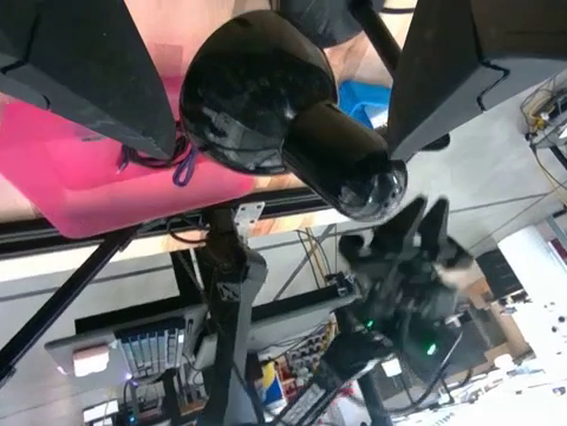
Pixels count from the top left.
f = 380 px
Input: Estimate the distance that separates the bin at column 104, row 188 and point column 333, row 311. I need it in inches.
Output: 31.4 inches
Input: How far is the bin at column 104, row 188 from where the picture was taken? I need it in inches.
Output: 22.0 inches
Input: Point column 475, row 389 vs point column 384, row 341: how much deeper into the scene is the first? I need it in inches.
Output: 149.4 inches
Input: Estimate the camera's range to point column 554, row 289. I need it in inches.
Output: 148.2 inches
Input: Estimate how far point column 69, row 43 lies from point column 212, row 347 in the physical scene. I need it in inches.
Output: 43.0 inches
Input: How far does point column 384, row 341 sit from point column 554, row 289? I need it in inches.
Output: 169.5 inches
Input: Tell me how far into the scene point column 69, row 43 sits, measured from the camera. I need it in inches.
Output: 2.7 inches
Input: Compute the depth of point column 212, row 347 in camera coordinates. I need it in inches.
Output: 42.3 inches
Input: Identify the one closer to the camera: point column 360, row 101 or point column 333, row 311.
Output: point column 360, row 101
